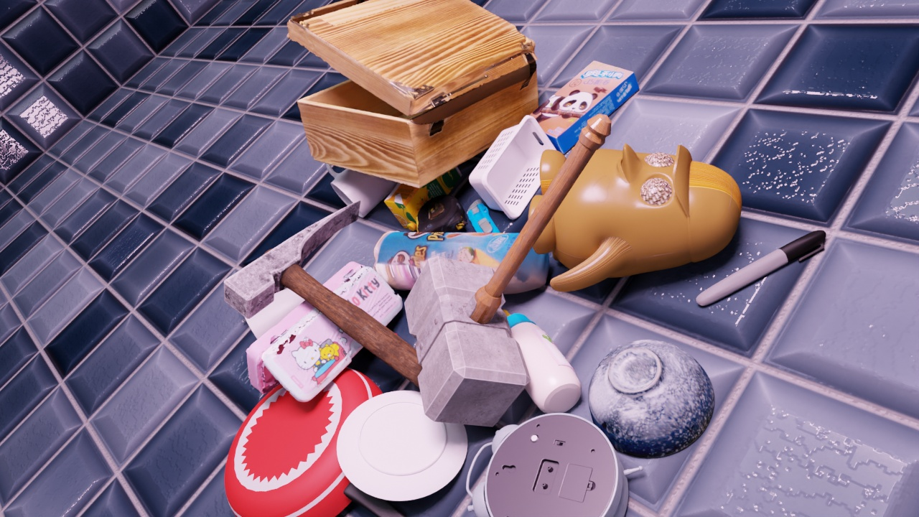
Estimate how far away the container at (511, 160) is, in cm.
89.6
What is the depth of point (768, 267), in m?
0.641
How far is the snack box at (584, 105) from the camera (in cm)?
95.0
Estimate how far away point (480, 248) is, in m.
0.776
